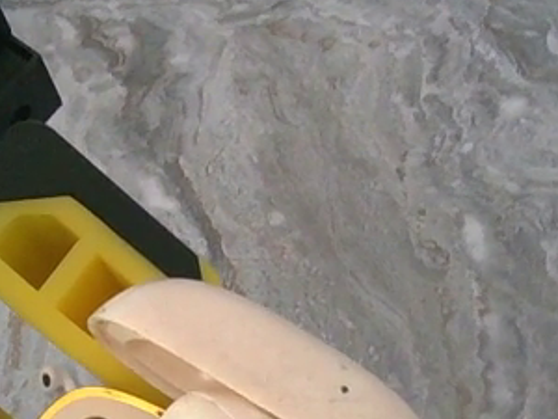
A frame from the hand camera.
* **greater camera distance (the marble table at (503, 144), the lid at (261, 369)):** The marble table
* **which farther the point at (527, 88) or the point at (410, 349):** The point at (527, 88)
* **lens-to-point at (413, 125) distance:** 48.1 centimeters
